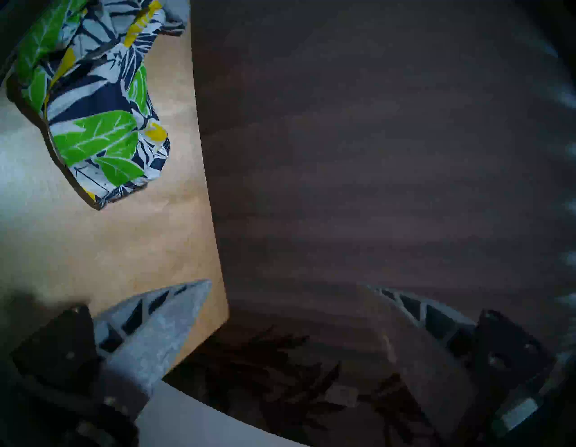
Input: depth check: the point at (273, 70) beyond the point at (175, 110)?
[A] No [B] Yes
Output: [B]
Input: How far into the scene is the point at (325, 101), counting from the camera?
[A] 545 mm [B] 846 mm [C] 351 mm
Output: [B]
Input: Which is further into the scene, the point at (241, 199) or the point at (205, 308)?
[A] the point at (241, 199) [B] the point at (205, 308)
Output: [A]
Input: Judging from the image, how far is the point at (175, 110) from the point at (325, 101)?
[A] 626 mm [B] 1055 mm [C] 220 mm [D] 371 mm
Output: [A]
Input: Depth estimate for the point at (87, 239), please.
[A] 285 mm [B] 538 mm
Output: [A]
